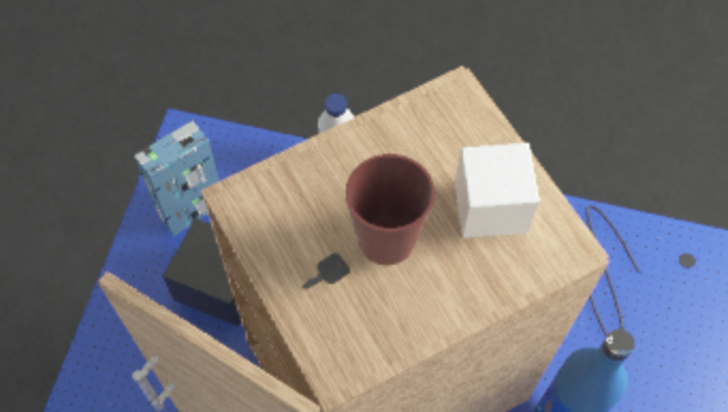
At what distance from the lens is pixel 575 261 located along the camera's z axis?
864 mm

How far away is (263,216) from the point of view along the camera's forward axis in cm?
88.6

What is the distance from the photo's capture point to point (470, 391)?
101.7 cm

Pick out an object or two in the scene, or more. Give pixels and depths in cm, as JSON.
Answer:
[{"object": "cup", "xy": [389, 203], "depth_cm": 86.7}, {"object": "bottle", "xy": [583, 391], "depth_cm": 103.2}]

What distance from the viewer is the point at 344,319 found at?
833mm
